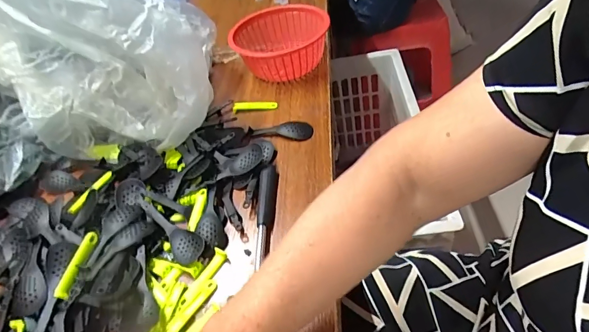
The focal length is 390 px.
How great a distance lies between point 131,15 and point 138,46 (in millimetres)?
48

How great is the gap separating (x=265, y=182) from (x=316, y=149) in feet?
0.345

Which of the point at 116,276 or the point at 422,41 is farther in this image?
the point at 422,41

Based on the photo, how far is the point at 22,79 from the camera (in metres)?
0.570

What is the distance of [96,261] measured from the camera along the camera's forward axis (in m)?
0.471

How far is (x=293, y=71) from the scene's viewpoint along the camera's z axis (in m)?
0.705

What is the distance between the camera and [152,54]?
510 mm

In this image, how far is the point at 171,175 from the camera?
22.37 inches

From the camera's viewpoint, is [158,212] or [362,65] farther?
[362,65]

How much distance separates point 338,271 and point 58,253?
34.8 cm

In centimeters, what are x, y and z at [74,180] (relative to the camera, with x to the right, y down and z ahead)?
(-34.7, 2.2, 64.0)

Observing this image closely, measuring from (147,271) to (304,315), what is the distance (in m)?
0.230

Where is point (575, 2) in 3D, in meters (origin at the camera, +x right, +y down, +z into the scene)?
(0.158, -0.092, 0.215)

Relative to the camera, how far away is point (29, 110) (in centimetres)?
57.6

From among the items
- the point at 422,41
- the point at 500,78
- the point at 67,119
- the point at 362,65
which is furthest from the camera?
the point at 422,41

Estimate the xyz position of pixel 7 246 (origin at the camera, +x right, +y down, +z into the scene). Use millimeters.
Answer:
(-369, 104, 524)

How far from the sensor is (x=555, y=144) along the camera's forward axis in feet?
0.789

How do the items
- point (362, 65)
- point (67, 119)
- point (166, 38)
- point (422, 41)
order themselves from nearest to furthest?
point (166, 38) < point (67, 119) < point (362, 65) < point (422, 41)

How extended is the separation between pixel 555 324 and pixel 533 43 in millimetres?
175

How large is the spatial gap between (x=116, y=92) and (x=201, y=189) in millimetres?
182

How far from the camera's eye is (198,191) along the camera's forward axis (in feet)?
1.822

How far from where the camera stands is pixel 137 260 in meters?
0.471

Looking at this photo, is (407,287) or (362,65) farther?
(362,65)
